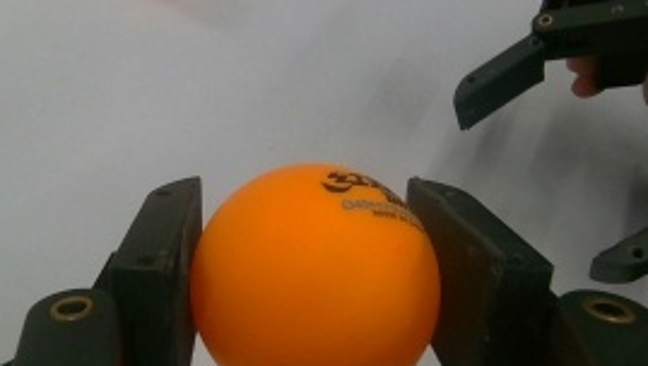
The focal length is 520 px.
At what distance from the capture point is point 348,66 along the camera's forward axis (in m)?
0.277

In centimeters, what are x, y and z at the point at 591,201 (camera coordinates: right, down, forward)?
(13.1, 1.0, 28.0)

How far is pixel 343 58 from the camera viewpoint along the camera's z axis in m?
0.279

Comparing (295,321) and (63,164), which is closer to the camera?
(295,321)

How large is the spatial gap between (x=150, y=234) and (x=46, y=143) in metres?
0.142

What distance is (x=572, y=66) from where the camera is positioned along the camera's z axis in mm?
244

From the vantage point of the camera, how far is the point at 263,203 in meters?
0.085

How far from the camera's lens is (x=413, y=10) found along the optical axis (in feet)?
1.046

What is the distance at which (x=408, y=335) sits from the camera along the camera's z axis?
0.083 metres

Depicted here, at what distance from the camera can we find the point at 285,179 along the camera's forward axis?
89mm

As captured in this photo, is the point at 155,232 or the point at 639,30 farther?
the point at 639,30

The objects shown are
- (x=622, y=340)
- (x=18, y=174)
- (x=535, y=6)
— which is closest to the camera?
(x=622, y=340)

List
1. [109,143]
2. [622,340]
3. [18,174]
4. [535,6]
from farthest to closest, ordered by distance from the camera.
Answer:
1. [535,6]
2. [109,143]
3. [18,174]
4. [622,340]

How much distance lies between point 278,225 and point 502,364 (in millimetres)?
39

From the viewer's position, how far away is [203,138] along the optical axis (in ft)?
0.729

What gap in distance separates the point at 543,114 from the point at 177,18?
7.94 inches

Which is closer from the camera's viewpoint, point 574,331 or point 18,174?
point 574,331

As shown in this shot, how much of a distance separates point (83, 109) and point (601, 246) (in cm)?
24.5

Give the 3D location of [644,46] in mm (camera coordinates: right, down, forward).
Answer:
(115, -49, 211)

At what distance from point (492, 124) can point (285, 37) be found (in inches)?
4.58

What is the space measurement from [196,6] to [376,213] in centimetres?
21.6

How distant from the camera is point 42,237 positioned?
17.5cm

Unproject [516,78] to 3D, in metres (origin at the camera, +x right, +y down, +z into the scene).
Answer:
(0.076, -0.041, 0.224)
